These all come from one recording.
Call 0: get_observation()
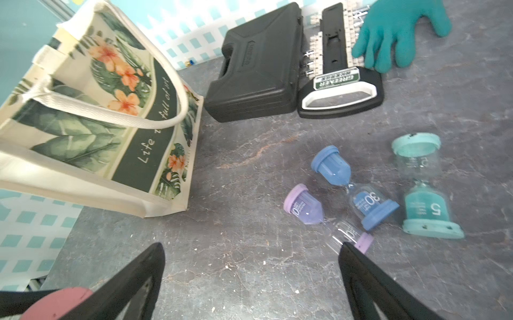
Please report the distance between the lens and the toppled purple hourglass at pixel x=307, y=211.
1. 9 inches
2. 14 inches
1
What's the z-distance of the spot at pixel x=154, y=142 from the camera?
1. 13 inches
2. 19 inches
1
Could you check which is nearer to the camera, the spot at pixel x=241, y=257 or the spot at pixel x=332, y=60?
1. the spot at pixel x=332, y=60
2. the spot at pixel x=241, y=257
2
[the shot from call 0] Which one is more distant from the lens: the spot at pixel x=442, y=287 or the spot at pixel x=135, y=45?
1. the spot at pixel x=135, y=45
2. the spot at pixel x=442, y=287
1
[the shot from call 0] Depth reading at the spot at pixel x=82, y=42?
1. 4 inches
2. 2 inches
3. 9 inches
3
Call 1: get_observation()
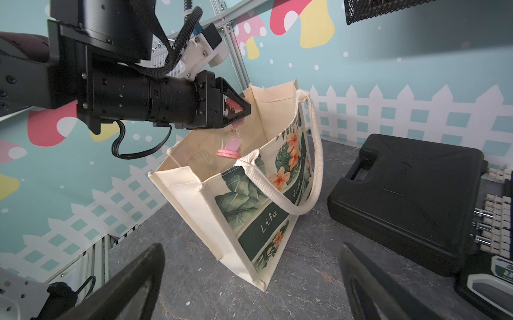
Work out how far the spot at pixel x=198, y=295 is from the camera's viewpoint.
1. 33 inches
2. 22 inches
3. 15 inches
3
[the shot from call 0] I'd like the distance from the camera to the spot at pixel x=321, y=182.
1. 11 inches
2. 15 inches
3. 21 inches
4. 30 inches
1
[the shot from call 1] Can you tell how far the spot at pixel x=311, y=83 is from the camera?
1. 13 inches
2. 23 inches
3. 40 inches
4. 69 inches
2
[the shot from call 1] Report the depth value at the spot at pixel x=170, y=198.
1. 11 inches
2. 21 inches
1
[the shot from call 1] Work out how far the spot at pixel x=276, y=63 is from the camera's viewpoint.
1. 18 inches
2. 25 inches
2
